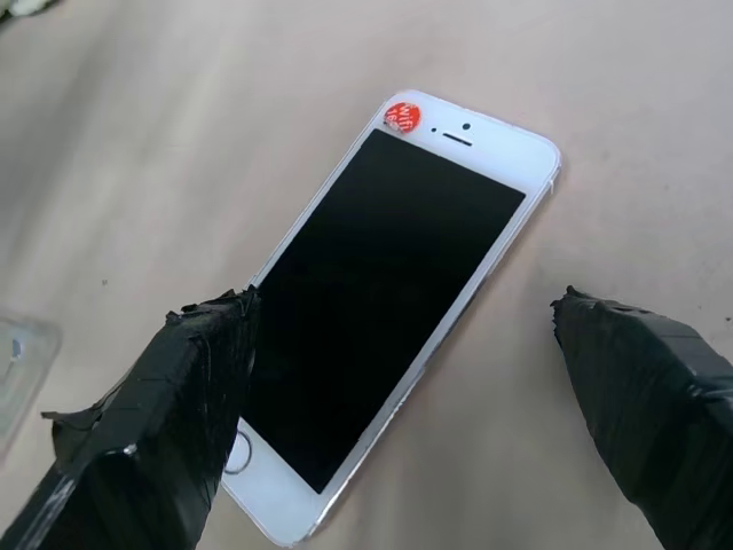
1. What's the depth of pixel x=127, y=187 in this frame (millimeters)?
193
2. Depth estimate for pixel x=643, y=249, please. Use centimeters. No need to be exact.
11
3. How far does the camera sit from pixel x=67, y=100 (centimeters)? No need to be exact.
24
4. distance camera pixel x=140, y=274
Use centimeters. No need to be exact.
17
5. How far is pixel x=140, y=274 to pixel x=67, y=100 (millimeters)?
135
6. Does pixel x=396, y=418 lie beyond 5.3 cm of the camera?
Yes.
